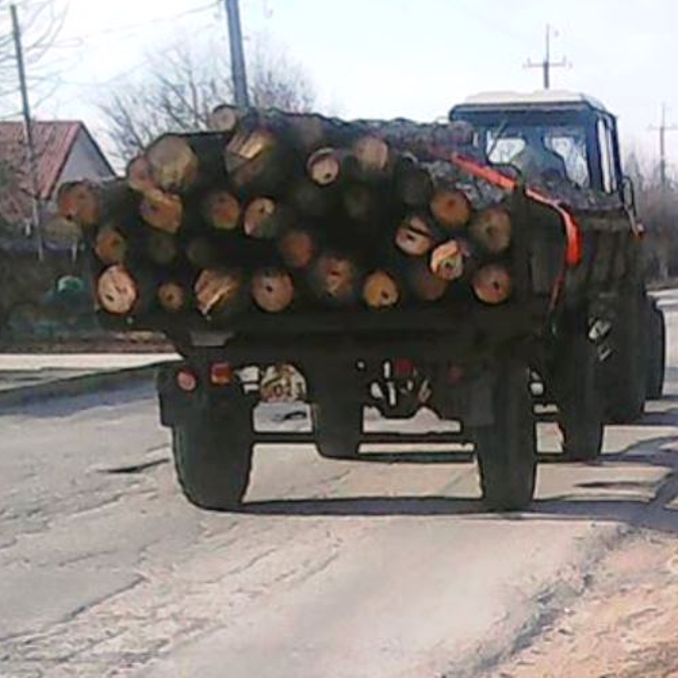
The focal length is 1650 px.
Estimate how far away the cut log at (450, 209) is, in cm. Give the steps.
Opposite edges: (428, 208), (472, 208)
Real span ~ 26.4 cm
Span in pixels = 472 - 428 = 44 px
Distance from the camera = focal length * real span / span in pixels = 1650 * 26.4 / 44 = 990.0 cm
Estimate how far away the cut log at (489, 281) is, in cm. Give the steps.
Opposite edges: (470, 283), (512, 283)
Real span ~ 25.5 cm
Span in pixels = 512 - 470 = 42 px
Distance from the camera = focal length * real span / span in pixels = 1650 * 25.5 / 42 = 1001.8 cm
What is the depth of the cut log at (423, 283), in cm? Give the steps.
Opposite edges: (407, 265), (443, 297)
Real span ~ 29.4 cm
Span in pixels = sqrt((443 - 407)**2 + (297 - 265)**2) = 48 px
Distance from the camera = focal length * real span / span in pixels = 1650 * 29.4 / 48 = 1010.6 cm
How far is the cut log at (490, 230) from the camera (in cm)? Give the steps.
Opposite edges: (492, 206), (492, 255)
Real span ~ 29.8 cm
Span in pixels = 255 - 206 = 49 px
Distance from the camera = focal length * real span / span in pixels = 1650 * 29.8 / 49 = 1003.5 cm
